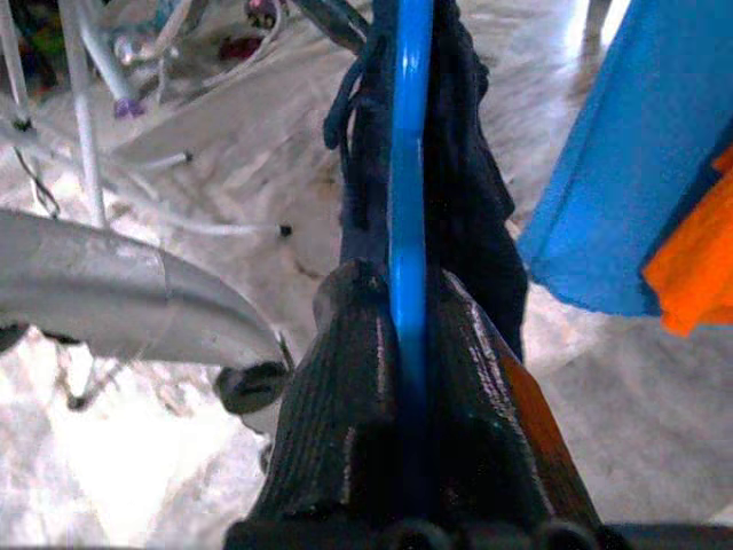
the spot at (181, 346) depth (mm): 422
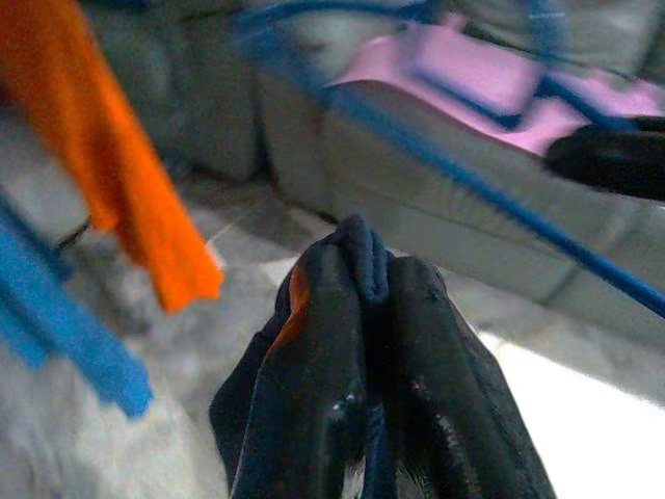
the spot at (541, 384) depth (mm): 869
